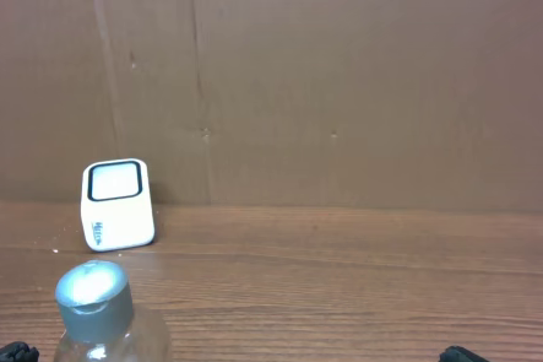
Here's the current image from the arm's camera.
Grasp planning: width of the white barcode scanner at pixel (118, 221)? Tell me briefly. Edge to edge, the white barcode scanner at pixel (118, 221) spans 86 millimetres.
